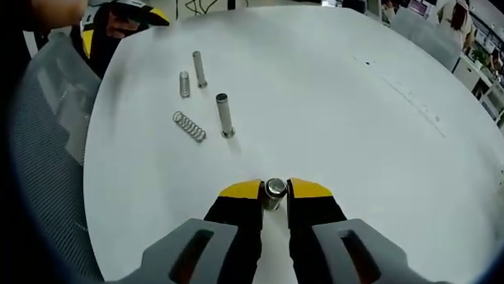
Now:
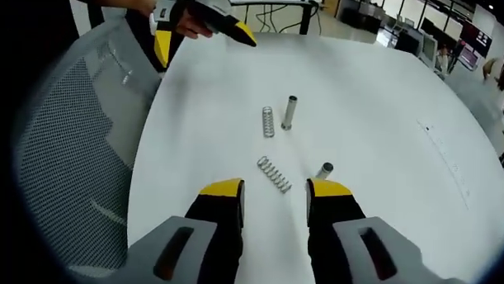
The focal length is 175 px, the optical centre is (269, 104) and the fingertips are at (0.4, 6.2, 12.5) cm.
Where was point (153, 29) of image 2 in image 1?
[81, 33]
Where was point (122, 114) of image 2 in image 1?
[72, 119]
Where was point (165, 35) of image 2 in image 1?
[88, 33]
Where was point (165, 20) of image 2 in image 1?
[90, 22]
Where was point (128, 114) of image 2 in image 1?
[76, 119]
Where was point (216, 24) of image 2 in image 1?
[137, 17]
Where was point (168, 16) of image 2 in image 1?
[92, 19]
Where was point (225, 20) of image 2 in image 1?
[143, 11]
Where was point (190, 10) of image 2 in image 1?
[114, 11]
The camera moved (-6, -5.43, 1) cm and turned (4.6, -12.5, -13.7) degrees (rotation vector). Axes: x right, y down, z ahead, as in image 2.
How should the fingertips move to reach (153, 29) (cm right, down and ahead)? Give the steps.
Match in image 1: (81, 33)
Lens distortion: too large to triangulate
Estimated depth: about 17.6 cm
Right of the camera: about -15.2 cm
Down from the camera: about -9.7 cm
Offset = (right, down, depth) - fingertips = (-15.2, -9.7, 17.6) - (0.4, 6.2, 12.5) = (-15.6, -15.9, 5.1) cm
Is that point where the fingertips would close? no
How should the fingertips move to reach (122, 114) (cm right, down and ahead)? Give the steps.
Match in image 1: (72, 119)
Lens distortion: too large to triangulate
Estimated depth: about 20.6 cm
Right of the camera: about -23.5 cm
Down from the camera: about 1.7 cm
Offset = (right, down, depth) - fingertips = (-23.5, 1.7, 20.6) - (0.4, 6.2, 12.5) = (-23.9, -4.5, 8.1) cm
Is that point where the fingertips would close? no
